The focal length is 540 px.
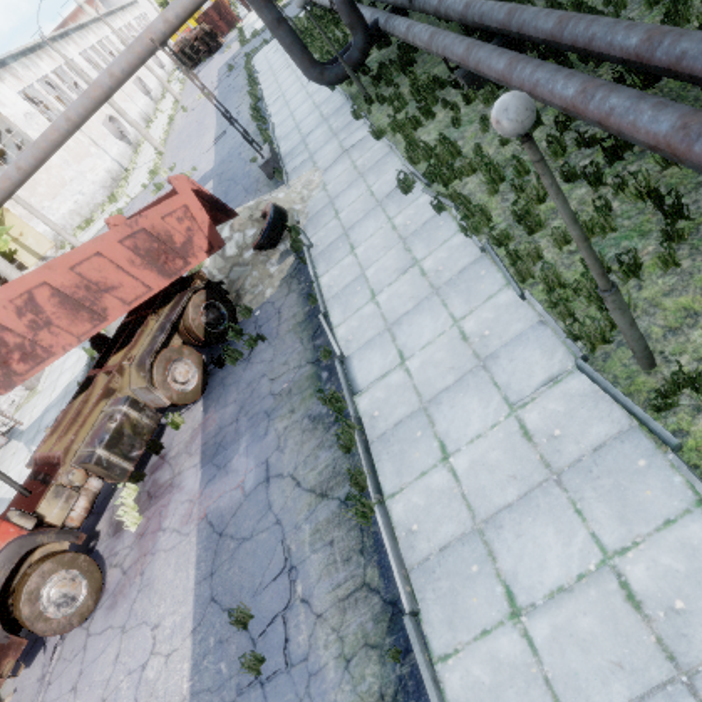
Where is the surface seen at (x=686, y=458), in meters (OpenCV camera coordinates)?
(3.14, 1.00, 4.90)

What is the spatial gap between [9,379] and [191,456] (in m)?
3.36

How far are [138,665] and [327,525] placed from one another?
3647mm

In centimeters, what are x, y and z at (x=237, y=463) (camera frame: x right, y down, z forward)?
(-197, 194, 953)

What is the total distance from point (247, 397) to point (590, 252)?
7527mm

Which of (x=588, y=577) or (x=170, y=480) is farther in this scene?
(x=170, y=480)

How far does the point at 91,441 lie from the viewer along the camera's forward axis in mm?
10188

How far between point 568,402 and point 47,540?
8391 millimetres

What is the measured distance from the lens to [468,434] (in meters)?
6.68

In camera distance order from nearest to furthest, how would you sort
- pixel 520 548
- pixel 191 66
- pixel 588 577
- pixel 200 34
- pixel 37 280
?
pixel 588 577, pixel 520 548, pixel 37 280, pixel 200 34, pixel 191 66

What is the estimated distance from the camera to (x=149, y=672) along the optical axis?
788cm

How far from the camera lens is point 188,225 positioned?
11.9m

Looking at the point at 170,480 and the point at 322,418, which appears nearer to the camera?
the point at 322,418

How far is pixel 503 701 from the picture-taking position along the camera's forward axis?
4.77 m

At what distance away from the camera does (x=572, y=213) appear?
170 inches

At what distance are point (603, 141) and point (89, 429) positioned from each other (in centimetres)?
1030

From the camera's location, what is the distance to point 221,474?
379 inches

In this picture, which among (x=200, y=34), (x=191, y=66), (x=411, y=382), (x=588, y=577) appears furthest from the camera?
(x=191, y=66)

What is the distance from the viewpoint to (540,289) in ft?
24.0

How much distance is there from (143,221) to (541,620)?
10013 millimetres

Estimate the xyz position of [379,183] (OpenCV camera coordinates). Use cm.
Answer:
(69, -397, 1251)

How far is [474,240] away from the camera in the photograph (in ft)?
28.4

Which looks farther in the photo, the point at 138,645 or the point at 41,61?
the point at 41,61
